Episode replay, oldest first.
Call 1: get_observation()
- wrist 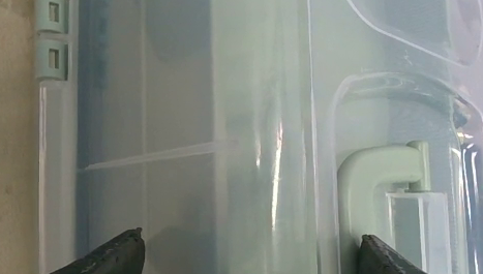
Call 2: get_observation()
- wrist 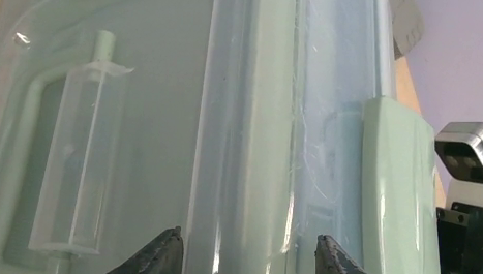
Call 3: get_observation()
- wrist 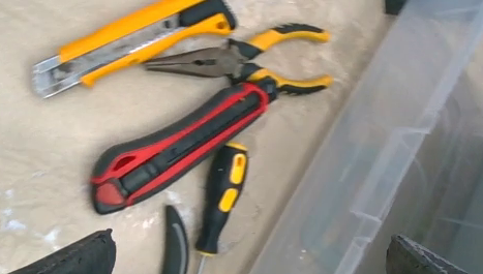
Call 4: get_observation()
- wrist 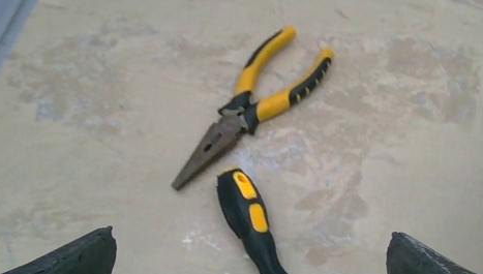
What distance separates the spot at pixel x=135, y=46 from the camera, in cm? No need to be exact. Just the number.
39

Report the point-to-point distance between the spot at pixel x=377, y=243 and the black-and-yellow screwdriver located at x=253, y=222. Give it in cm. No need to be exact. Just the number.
8

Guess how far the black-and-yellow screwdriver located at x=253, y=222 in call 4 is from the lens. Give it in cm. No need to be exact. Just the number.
27

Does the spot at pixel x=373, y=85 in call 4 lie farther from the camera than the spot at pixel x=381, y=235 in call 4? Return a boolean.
True

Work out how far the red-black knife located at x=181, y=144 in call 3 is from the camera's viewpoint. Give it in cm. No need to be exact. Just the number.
31

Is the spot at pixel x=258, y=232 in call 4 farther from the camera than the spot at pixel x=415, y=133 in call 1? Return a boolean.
True

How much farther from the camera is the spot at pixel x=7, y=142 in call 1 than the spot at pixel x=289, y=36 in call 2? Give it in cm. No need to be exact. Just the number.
12

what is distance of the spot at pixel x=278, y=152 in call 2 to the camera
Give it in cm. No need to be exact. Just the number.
14

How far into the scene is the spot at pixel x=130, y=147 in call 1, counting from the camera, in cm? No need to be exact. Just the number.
16

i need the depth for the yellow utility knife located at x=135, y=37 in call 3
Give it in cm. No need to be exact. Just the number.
30

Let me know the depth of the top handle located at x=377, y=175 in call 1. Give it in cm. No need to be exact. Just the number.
15

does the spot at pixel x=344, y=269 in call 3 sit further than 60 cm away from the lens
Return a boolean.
False

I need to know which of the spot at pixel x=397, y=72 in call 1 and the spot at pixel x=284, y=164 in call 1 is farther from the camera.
spot at pixel x=397, y=72 in call 1

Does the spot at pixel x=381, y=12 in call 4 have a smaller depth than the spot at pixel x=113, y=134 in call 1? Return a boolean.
False

